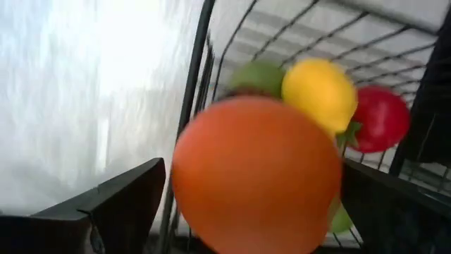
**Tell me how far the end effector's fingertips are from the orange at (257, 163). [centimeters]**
1.5

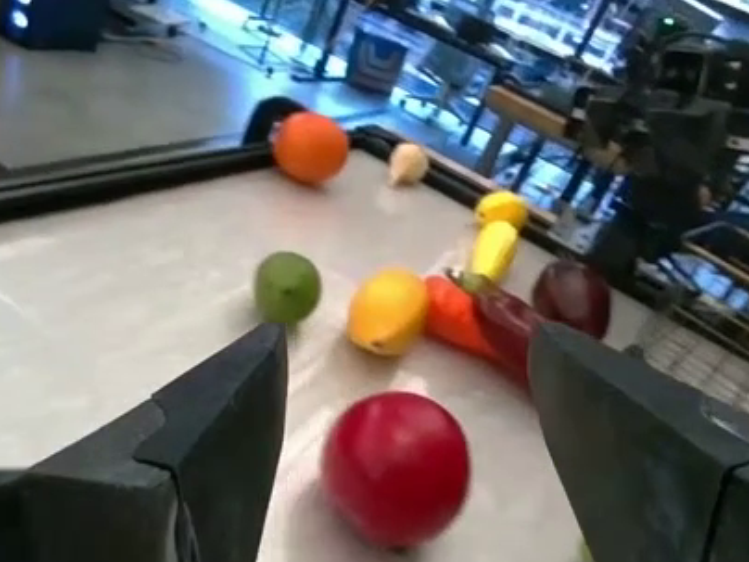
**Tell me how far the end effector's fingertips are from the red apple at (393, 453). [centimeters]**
16.6

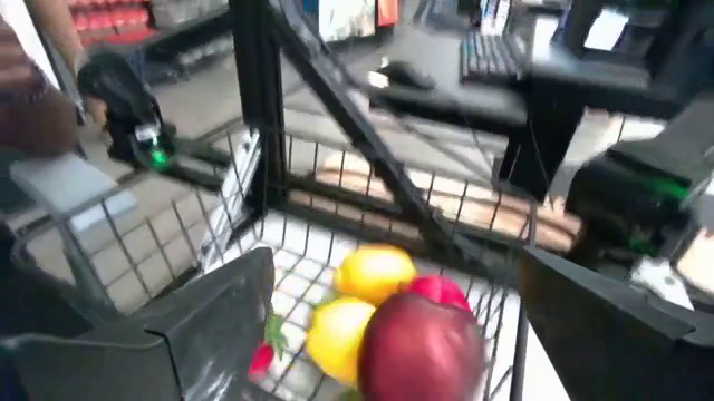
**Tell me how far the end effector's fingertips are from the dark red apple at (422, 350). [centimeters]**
11.7

